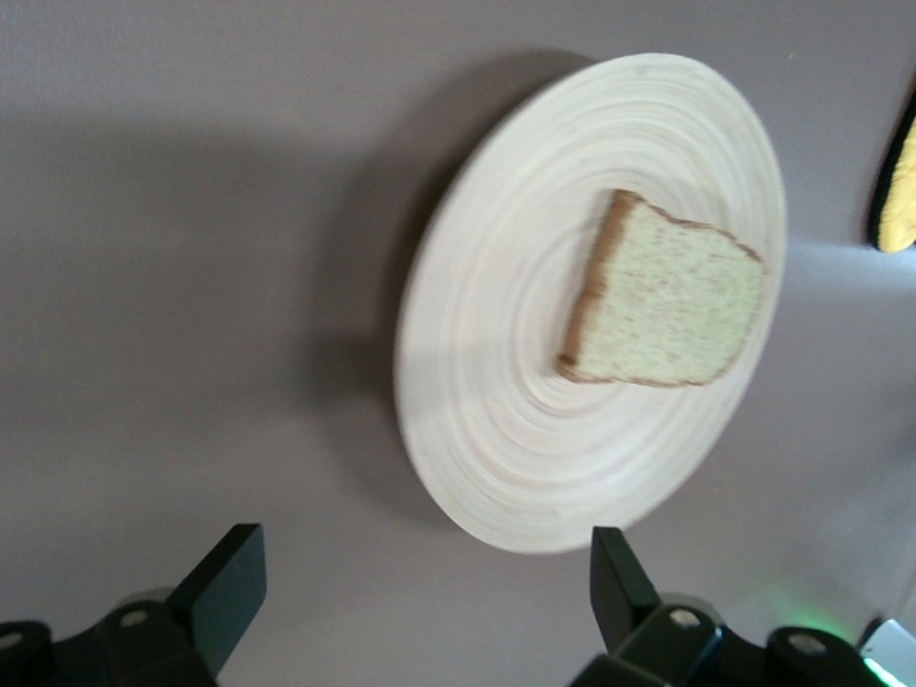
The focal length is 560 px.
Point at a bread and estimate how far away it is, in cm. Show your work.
Location: (666, 308)
Opposite edges: (641, 382), (695, 224)
Size in pixels = √((695 - 641)² + (382 - 224)²) = 167 px
Actual size ≈ 10.6 cm
Distance from the camera = focal length × actual size / size in pixels = 560 × 10.6 / 167 = 35.5 cm
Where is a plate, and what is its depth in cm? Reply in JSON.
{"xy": [533, 457], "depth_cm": 35.8}
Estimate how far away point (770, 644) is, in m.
0.10
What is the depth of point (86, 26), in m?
0.20
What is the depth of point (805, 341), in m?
0.55
